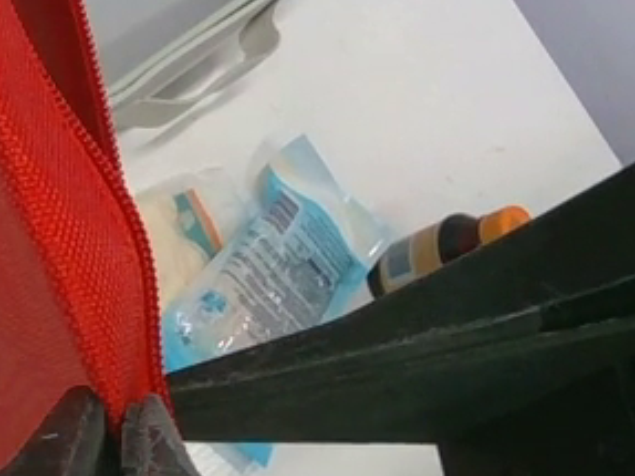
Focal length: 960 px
> Let me check the distance from point (180, 271) to point (162, 463). I need it in cm. Number only.
39.9
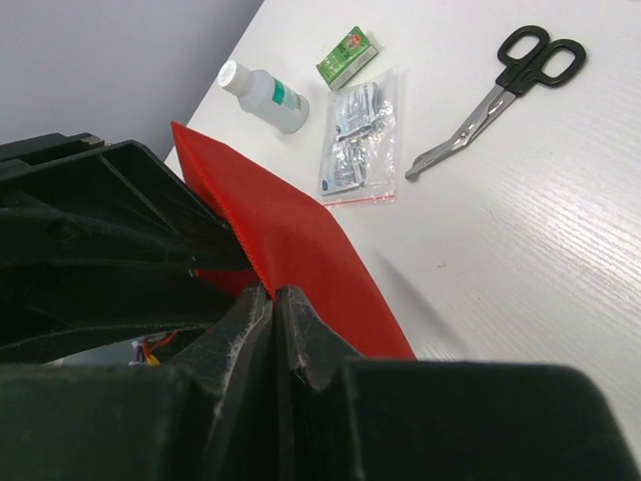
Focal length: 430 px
> Let me check the distance from point (61, 332) to point (551, 247). I need it in cm. Number only.
28.6
